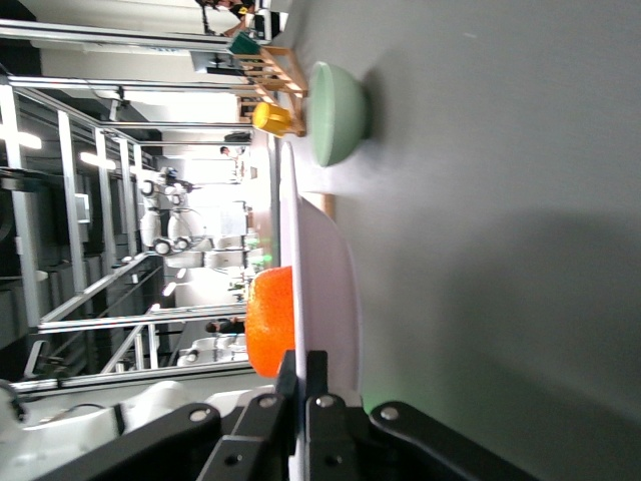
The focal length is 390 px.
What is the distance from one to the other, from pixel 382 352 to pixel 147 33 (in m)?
1.34

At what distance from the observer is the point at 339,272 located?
183 millimetres

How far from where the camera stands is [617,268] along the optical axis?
173mm

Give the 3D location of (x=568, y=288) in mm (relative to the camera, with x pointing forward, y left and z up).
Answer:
(199, -127, -24)

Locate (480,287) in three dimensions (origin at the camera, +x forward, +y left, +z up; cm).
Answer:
(27.2, -11.1, -3.2)

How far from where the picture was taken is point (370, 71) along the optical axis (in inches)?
18.77

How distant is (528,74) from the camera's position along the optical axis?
22.1 cm

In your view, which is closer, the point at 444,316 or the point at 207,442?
the point at 207,442

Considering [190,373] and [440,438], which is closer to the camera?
[440,438]

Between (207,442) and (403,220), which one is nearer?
(207,442)

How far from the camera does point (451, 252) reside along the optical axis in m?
0.31

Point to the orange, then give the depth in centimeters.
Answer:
(269, 320), 19.8 centimeters

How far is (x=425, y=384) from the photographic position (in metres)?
0.36

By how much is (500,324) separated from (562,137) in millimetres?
121

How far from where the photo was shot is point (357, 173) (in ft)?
1.79

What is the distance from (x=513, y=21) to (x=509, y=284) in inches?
6.30

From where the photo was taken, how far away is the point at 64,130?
2.41 meters

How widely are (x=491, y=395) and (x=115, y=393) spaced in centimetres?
136.6

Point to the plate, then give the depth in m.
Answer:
(327, 272), 0.179 m
